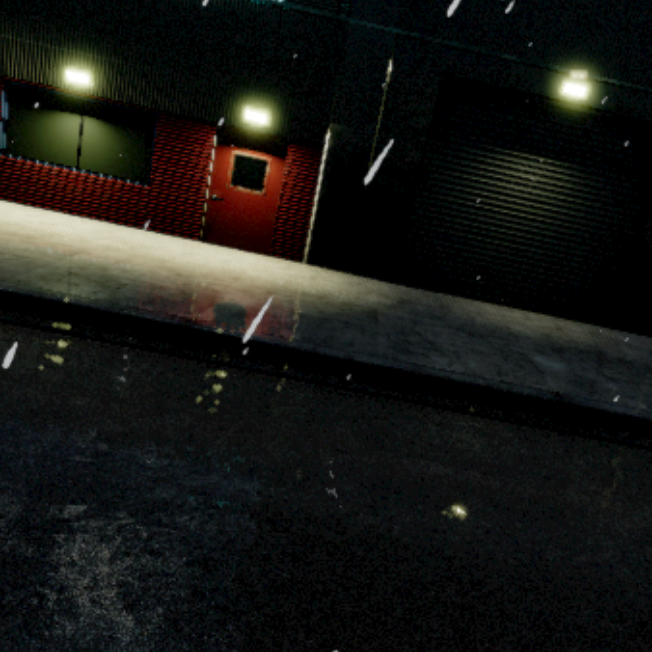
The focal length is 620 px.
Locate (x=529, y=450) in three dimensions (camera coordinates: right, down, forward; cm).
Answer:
(239, 143, 704)

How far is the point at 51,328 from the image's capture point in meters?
7.87

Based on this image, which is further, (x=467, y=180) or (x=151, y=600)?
(x=467, y=180)

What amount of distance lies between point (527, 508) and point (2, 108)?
501 inches

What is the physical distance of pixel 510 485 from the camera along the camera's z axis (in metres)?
6.19

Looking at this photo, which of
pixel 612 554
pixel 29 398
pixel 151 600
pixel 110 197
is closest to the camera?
pixel 151 600

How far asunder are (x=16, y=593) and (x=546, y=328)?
10.1m

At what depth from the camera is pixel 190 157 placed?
42.5ft

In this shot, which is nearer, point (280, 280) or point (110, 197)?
point (280, 280)

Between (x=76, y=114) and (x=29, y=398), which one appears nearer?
(x=29, y=398)

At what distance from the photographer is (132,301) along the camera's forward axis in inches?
343

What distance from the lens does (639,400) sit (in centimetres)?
864

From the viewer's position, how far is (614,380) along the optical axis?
30.5ft

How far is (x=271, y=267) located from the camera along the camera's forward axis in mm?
12305

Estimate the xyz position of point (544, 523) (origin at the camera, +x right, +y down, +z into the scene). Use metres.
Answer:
(2.05, 1.82, 5.61)

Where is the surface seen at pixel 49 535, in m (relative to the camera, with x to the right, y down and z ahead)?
(-1.85, 1.41, 4.49)

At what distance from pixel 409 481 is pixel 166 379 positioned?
300 centimetres

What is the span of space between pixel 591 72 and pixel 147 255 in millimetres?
9299

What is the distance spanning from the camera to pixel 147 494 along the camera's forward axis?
5094 millimetres

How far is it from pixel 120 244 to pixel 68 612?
8801 mm

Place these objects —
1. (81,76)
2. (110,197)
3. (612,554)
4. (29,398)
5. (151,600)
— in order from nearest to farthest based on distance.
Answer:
(151,600)
(612,554)
(29,398)
(81,76)
(110,197)

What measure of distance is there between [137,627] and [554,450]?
5057 mm

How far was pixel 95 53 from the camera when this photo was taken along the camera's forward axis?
41.1 feet
